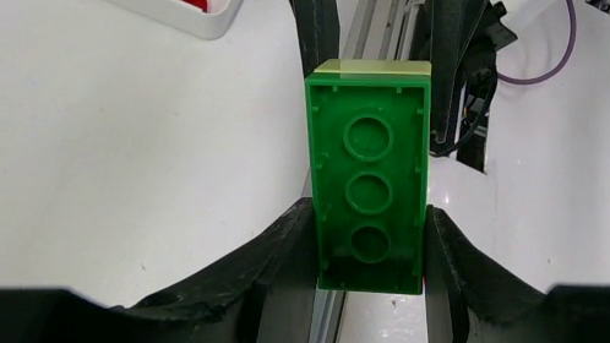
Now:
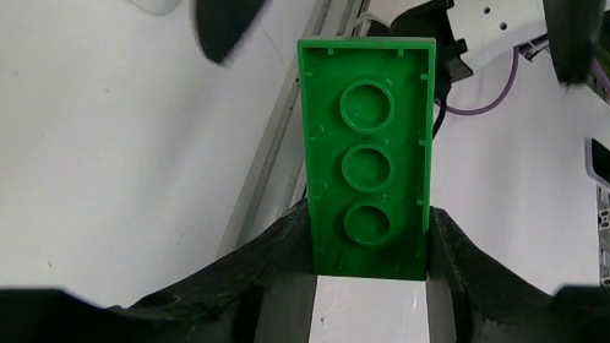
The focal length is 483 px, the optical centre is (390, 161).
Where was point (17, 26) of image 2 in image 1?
[99, 72]
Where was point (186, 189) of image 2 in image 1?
[253, 192]
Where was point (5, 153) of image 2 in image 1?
[100, 179]
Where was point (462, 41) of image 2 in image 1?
[500, 4]
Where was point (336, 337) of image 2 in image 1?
[411, 320]
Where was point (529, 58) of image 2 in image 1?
[606, 9]
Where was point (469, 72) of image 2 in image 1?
[513, 37]
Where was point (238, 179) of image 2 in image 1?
[300, 177]
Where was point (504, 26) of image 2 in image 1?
out of view
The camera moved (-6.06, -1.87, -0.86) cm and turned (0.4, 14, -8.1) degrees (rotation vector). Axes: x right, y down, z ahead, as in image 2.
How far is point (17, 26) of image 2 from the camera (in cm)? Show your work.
In image 1: (99, 72)
Lens distortion: small
Without the rotation = (99, 72) rotated by (-0.4, -14, 8.1) degrees = (-73, 0)
Disparity in x = -73 - 17 = -90 px
Pixels from centre = -73 - 390 = -463 px
Depth = (focal length × move right - pixels from centre × move ahead) / disparity = (483 × (-6.06) - (-463) × (-0.86)) / (-90) = (-2926.98 - 398.18) / (-90) = -3325.16 / (-90) = 36.9 cm
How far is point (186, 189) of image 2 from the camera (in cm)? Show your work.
In image 1: (253, 192)
Lens distortion: small
Without the rotation = (253, 192) rotated by (-0.4, -14, 8.1) degrees = (110, 168)
Disparity in x = 110 - 186 = -76 px
Pixels from centre = 110 - 390 = -280 px
Depth = (focal length × move right - pixels from centre × move ahead) / disparity = (483 × (-6.06) - (-280) × (-0.86)) / (-76) = (-2926.98 - 240.8) / (-76) = -3167.78 / (-76) = 41.7 cm
